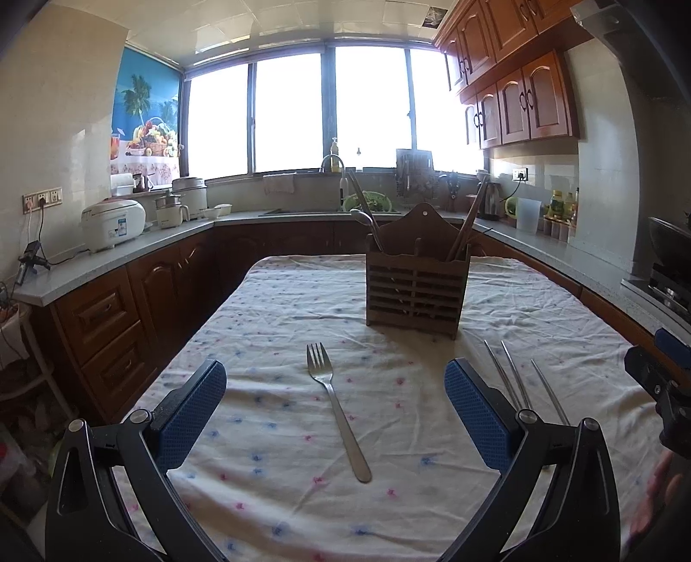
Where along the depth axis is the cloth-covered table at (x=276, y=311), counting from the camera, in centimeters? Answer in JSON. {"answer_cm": 45.0}
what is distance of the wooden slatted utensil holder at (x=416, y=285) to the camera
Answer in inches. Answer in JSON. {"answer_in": 14.0}
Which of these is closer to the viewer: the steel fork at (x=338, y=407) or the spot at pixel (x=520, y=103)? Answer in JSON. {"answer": "steel fork at (x=338, y=407)"}
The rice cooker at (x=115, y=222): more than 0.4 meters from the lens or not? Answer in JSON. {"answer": true}
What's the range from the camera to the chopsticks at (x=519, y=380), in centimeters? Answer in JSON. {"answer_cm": 25.2}
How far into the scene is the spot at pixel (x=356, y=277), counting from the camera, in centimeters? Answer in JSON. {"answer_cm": 60.4}
